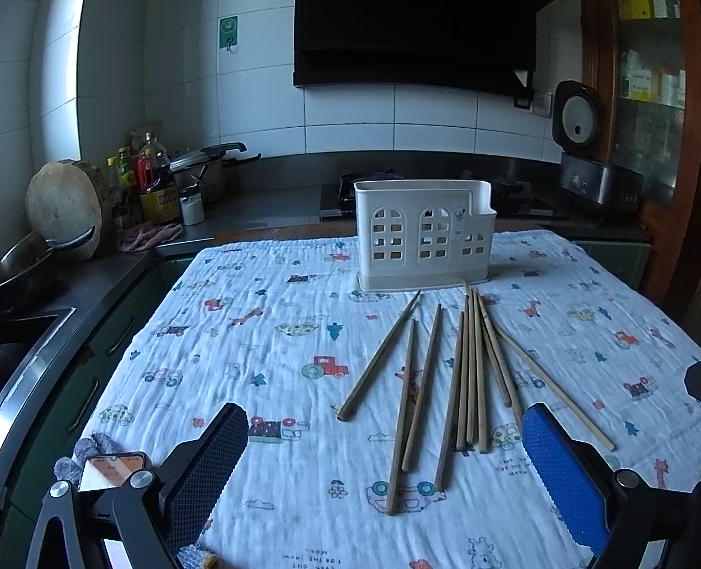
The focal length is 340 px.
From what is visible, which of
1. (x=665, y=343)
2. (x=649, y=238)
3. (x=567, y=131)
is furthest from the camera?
(x=567, y=131)

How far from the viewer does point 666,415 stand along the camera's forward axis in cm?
21.2

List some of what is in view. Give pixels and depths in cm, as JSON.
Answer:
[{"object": "cloth", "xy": [282, 374], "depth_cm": 32.9}, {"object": "upright white plastic utensil holder", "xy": [423, 233], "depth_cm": 43.4}, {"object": "chopsticks", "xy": [470, 374], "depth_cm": 30.3}]

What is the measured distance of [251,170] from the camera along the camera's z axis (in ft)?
3.91

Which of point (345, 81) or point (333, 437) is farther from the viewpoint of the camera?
point (345, 81)

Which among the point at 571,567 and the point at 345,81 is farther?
the point at 345,81

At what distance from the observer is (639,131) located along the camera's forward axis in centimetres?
87.3

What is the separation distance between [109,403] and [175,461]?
311 millimetres

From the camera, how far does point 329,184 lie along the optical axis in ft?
3.93

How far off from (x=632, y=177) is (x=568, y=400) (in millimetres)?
1071

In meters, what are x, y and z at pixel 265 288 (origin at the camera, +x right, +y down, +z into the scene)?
(-0.126, 0.005, 0.496)

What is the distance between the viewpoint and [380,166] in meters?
1.22

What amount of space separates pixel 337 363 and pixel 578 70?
62.94 inches

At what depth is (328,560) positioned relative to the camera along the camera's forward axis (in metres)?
0.16

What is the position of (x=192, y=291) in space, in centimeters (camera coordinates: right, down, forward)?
(-25.6, 0.7, 50.8)

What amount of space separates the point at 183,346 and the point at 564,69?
163.5 cm

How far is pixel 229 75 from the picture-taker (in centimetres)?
103.5

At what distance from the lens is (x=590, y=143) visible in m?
1.05
